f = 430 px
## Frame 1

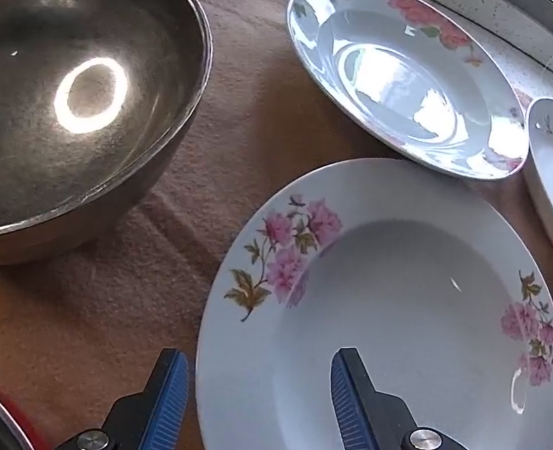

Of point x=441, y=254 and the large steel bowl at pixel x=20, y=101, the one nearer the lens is the large steel bowl at pixel x=20, y=101.
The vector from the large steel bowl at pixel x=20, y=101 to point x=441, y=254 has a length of 20.7 centimetres.
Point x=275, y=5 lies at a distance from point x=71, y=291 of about 22.7 centimetres.
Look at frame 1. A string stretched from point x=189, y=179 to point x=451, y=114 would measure 19.1 centimetres.
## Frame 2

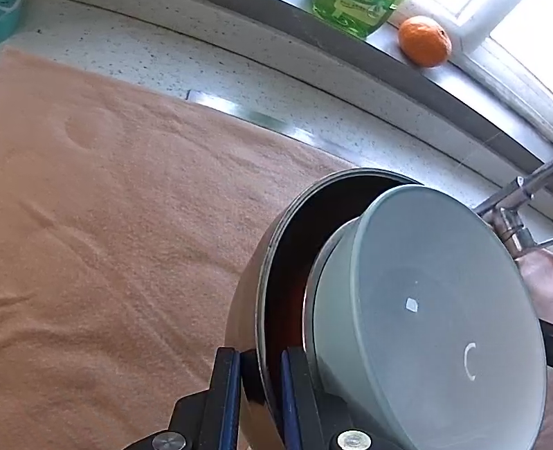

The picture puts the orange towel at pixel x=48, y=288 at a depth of 22.4 centimetres.
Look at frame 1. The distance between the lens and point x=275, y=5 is 26.9 centimetres.
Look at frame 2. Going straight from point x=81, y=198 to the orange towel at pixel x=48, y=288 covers 6.8 centimetres.
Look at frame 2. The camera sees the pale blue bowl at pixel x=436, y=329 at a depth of 14.6 centimetres.
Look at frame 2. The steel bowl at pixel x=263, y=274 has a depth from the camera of 12.2 centimetres.
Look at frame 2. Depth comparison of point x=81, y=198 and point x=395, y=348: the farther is point x=81, y=198.
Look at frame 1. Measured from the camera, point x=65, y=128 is 14.8 centimetres away.
